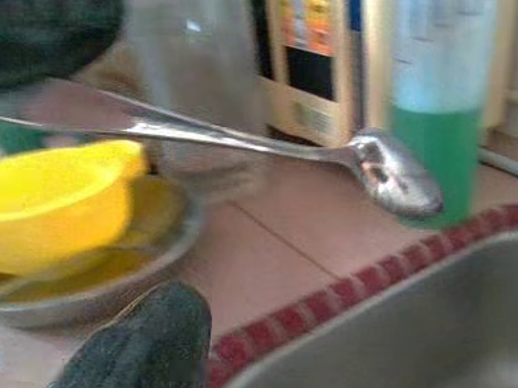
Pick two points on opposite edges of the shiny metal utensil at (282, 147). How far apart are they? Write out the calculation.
Physical size ≈ 14.9 cm
Edge pixels: (26, 86), (436, 184)
Size in the image = √((436 - 26)² + (184 - 86)²) = 422 px
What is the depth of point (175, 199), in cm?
35.7
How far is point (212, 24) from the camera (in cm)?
35.4
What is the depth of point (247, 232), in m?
0.374
